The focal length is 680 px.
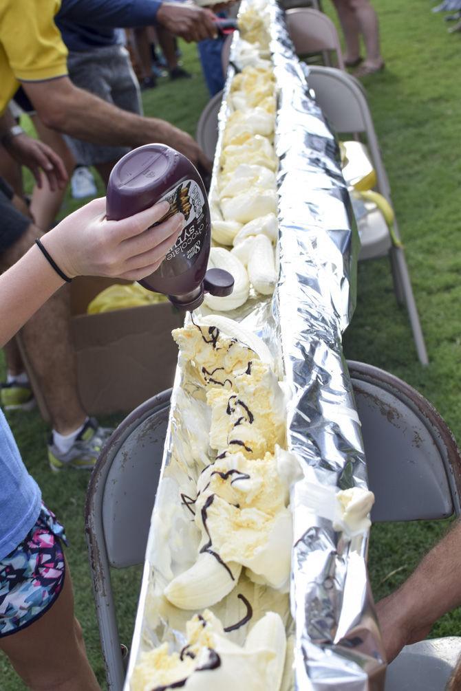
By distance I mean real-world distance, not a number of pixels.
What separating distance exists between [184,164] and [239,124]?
1.34 metres

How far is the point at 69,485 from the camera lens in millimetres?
2551

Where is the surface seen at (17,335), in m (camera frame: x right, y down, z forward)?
(-0.79, -0.04, 2.52)

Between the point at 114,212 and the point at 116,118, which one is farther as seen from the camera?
the point at 116,118

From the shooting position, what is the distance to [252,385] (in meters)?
1.09

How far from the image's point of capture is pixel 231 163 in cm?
210

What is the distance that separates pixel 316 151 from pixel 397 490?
1.09 metres

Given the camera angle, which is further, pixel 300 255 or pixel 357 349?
pixel 357 349

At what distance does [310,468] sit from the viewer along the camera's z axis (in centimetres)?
94

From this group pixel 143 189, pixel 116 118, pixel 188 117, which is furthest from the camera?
pixel 188 117

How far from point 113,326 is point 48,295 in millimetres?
1609

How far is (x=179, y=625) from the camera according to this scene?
2.87 ft

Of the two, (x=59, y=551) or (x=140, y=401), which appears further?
(x=140, y=401)

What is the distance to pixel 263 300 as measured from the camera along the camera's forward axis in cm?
155

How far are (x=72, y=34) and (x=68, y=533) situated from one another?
2.16 metres

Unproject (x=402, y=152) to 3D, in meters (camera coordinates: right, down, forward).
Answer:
(1.09, -1.23, 4.31)

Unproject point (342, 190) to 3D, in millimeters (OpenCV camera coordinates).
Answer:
(295, -410, 1791)

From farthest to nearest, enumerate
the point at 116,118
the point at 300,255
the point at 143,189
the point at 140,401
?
the point at 140,401 → the point at 116,118 → the point at 300,255 → the point at 143,189

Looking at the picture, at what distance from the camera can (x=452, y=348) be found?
106 inches

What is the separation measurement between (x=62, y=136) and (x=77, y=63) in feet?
2.80

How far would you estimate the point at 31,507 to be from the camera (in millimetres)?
1284

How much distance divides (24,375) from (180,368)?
6.84 feet

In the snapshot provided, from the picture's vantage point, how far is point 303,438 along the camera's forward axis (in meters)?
1.00
